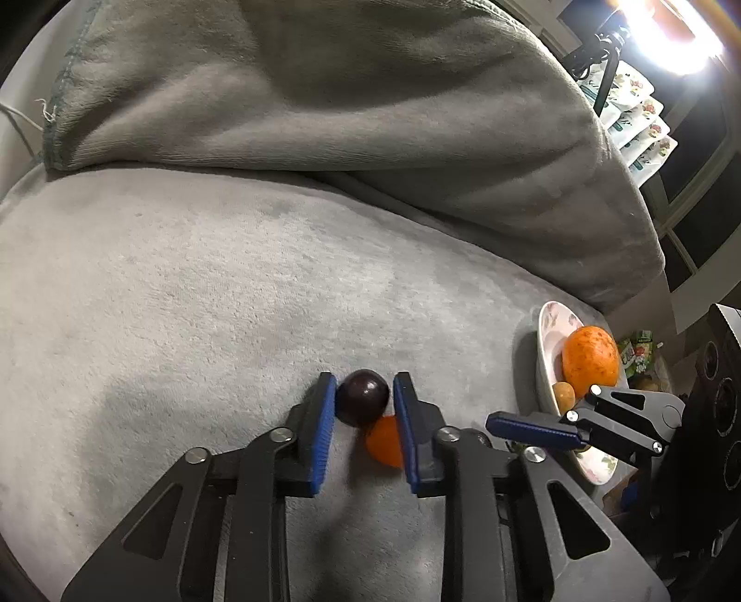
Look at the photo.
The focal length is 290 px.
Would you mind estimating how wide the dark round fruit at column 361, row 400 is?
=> 2.2cm
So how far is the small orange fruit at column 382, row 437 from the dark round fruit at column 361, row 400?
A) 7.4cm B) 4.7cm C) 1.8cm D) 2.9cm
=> C)
